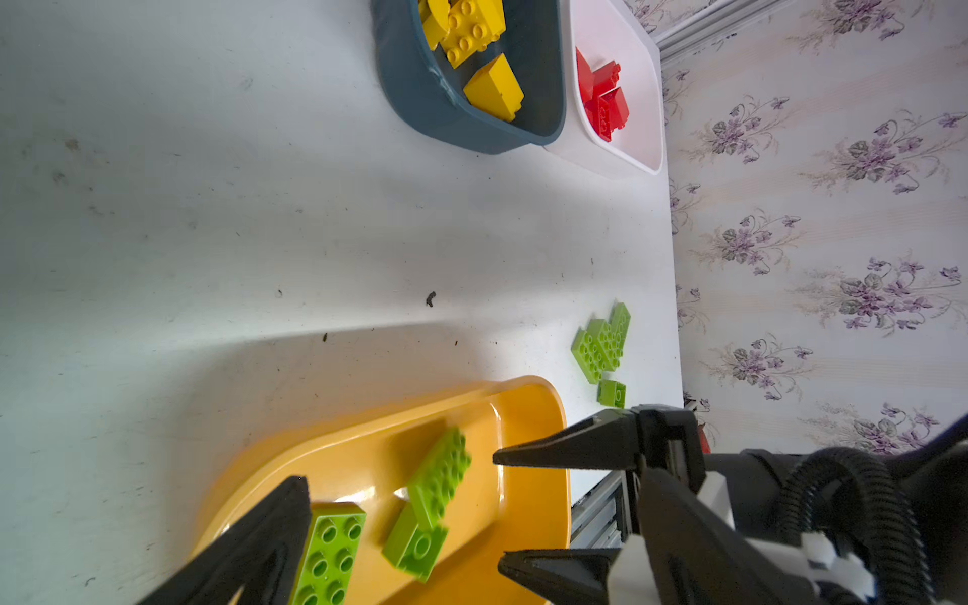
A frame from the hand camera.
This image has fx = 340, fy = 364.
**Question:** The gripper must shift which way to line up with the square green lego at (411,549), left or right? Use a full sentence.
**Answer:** Measured against the claw, the square green lego at (411,549) lies left.

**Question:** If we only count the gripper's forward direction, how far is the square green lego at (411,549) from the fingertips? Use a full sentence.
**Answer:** The forward offset of the square green lego at (411,549) from the gripper's fingertips along the approach axis is 69 millimetres.

